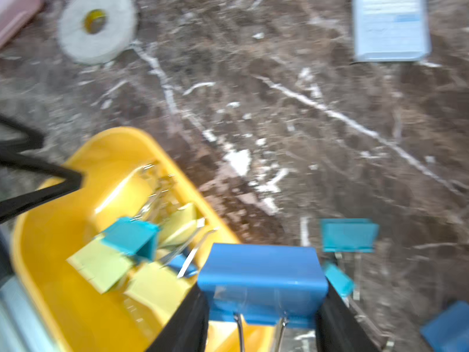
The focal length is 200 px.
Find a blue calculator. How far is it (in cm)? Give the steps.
Location: (392, 32)
Opposite edges: (354, 31), (428, 30)
Size in pixels = sqrt((428 - 354)^2 + (31 - 30)^2) = 74 px
Real size: about 8.6 cm
Depth = focal length * real size / size in pixels = 200 * 8.6 / 74 = 23.2 cm
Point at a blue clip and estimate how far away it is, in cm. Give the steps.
Location: (132, 237)
Opposite edges: (104, 230), (157, 243)
Size in pixels = sqrt((157 - 104)^2 + (243 - 230)^2) = 55 px
Real size: about 5.4 cm
Depth = focal length * real size / size in pixels = 200 * 5.4 / 55 = 19.6 cm
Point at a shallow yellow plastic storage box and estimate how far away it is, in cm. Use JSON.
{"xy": [91, 321], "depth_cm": 18.8}
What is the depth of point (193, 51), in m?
0.281
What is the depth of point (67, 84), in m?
0.290
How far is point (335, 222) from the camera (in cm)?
21.5
